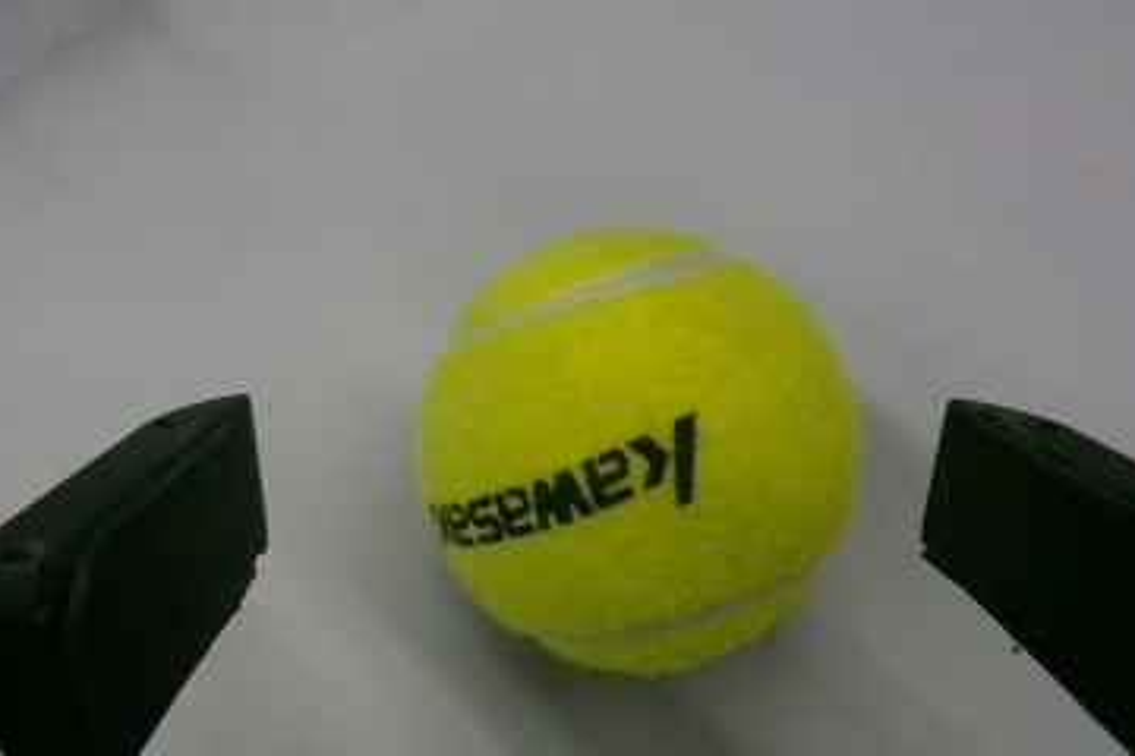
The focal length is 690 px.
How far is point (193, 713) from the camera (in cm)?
12.7
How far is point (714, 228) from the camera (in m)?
0.165
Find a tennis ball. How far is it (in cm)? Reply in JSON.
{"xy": [635, 442], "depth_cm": 7.6}
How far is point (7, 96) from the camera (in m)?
0.204
